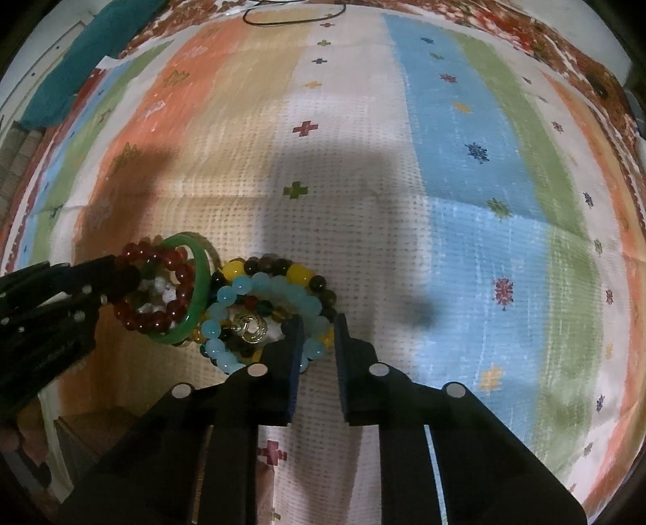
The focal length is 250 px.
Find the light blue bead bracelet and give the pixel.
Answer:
[258, 289]

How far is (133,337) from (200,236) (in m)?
0.092

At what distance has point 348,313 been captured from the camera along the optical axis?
133 mm

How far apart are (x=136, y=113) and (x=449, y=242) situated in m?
0.352

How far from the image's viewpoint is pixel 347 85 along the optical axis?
18.2 centimetres

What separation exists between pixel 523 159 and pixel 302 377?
0.255 m

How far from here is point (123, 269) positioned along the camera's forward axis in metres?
0.124

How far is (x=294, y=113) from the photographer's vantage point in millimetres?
174

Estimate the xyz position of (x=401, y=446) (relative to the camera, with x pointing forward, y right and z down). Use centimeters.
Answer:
(4.6, 1.9, 4.4)

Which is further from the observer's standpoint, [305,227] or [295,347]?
[305,227]

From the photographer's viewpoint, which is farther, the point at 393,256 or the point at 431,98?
the point at 431,98

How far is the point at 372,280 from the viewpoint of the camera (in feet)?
0.448

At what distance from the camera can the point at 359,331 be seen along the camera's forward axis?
131 mm

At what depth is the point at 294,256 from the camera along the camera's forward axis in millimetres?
144

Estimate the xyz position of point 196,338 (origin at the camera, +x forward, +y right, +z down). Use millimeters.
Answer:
(130, -75, 44)

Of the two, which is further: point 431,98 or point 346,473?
point 431,98

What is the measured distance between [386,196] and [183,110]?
21.6 cm

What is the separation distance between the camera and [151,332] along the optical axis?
0.123m
